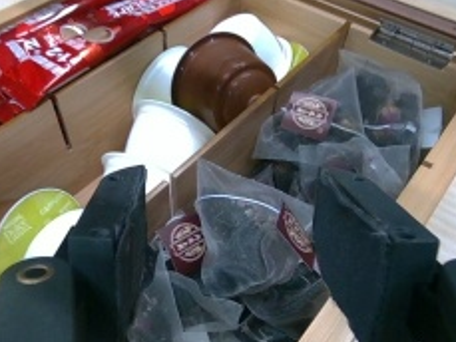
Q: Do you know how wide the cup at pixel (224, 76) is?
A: 1.7 inches
